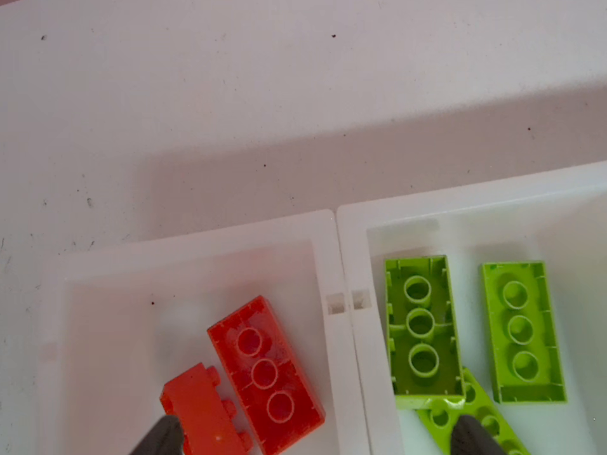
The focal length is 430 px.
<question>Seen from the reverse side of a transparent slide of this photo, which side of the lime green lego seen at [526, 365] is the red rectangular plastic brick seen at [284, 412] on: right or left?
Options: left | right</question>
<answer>right</answer>
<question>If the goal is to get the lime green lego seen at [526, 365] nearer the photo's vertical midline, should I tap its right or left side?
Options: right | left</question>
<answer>right</answer>
